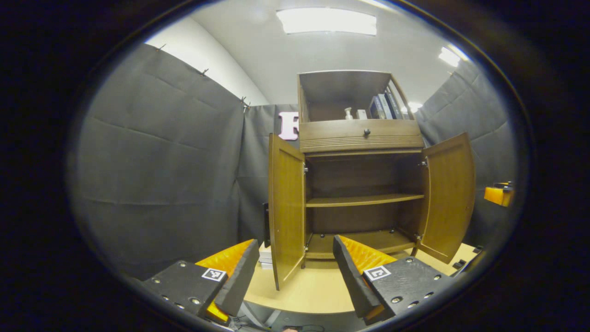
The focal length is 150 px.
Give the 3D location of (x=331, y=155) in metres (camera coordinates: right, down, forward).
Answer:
(0.095, -0.038, 0.369)

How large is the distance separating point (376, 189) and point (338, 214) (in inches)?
7.47

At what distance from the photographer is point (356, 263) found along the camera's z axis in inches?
3.21

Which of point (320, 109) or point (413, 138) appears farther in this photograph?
point (320, 109)

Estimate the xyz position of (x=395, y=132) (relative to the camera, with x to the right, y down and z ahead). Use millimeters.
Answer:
(292, -116, 341)

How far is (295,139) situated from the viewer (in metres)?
0.798

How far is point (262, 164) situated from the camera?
77.7cm

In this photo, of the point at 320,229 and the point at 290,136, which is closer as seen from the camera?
the point at 320,229

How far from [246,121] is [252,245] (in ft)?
2.792

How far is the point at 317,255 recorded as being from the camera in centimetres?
36.5

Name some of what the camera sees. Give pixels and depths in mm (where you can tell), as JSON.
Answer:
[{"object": "small bottle", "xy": [348, 113]}, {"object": "brown wooden shoe cabinet", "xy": [364, 138], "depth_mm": 354}]

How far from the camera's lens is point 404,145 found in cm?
32.9

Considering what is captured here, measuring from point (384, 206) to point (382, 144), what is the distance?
1.088 feet

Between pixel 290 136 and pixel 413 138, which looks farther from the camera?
pixel 290 136

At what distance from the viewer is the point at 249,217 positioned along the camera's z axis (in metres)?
0.747

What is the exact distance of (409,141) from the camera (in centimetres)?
32.8

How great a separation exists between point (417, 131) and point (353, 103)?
349 millimetres

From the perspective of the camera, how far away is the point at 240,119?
0.842 m
